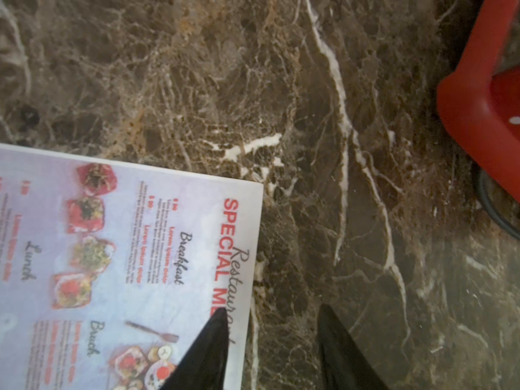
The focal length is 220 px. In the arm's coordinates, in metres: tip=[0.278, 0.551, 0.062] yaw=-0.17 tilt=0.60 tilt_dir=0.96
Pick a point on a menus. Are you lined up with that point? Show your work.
Menus: at (107, 252)
Going straight down, the gripper lands at: (254, 286)
Offset right in the image ≈ -0.080 m
Offset up in the image ≈ 0.023 m
Image right, in the arm's axes = (cos(yaw), sin(yaw)) = (cos(-0.17), sin(-0.17)) = (0.986, -0.169)
Image up, in the arm's axes = (-sin(yaw), cos(yaw)) = (0.169, 0.986)
Move = offset right × image right + offset up × image up = -0.080 × (0.986, -0.169) + 0.023 × (0.169, 0.986) = (-0.075, 0.036) m
New position = tip + move = (0.278, 0.551) + (-0.075, 0.036) = (0.203, 0.587) m
Length of the move = √((-0.075)² + 0.036²) = 0.083 m
Lined up (within 0.02 m)? 0.083 ≥ 0.02, so no
